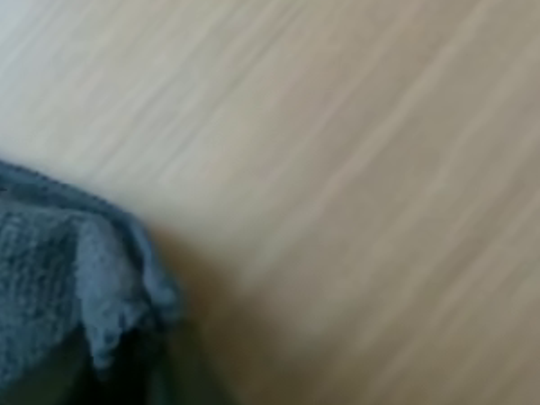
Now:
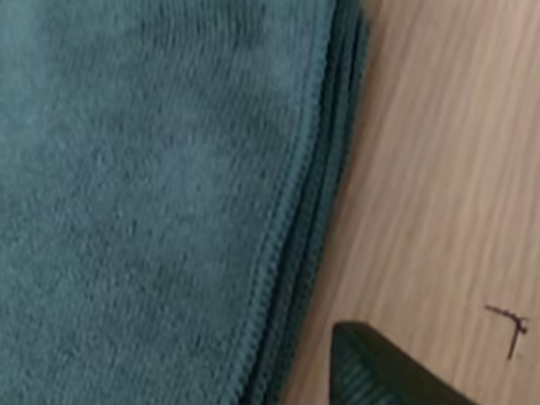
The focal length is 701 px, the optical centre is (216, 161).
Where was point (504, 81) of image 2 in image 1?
out of view
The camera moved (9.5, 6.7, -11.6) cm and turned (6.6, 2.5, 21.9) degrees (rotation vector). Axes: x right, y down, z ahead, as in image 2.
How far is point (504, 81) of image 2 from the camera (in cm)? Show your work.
Match in image 1: out of view, so can't triangulate
Depth by eye ≈ 17.0 cm
